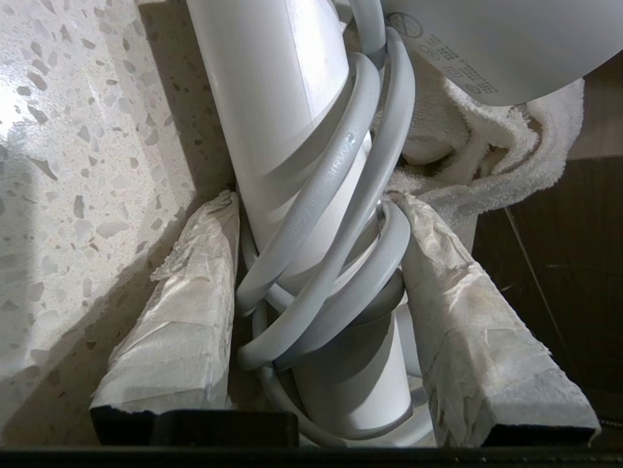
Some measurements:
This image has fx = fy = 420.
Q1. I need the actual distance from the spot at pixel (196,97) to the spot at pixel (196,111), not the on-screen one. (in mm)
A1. 4 millimetres.

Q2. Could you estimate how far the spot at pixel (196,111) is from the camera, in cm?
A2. 13.2 centimetres.

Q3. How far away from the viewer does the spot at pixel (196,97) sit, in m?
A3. 0.131 metres.

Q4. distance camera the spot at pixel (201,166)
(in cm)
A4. 13.4 centimetres.

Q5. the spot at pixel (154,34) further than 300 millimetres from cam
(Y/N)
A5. N.

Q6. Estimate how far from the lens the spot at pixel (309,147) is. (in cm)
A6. 10.6 centimetres.

